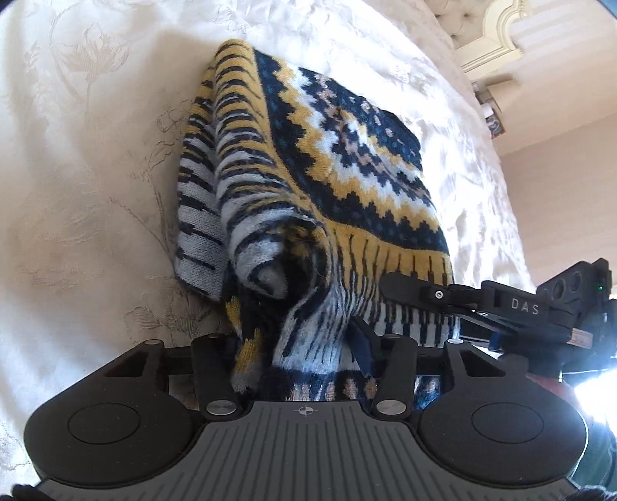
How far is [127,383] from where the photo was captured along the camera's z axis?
61 mm

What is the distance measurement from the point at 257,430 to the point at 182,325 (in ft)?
0.240

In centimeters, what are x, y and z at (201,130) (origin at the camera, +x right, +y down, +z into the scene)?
(-5.0, -6.1, 12.5)

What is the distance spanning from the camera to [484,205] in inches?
21.00

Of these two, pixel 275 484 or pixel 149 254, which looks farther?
pixel 149 254

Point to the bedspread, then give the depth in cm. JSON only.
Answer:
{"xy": [85, 174], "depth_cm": 8.9}

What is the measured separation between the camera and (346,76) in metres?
0.234

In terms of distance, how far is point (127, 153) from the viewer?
0.104m

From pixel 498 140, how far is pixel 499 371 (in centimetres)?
251.2

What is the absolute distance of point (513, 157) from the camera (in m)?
1.866

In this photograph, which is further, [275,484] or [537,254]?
[537,254]

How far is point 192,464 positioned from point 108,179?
0.110m

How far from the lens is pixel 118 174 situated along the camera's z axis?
10.0 cm

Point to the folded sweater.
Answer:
[327,185]

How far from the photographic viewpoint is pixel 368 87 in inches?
10.46

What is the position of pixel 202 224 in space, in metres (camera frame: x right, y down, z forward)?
(-0.043, -0.013, 0.115)

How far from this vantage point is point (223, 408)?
6.1 centimetres

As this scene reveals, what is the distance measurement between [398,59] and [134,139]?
51.6 centimetres

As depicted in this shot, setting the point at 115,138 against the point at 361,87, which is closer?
the point at 115,138
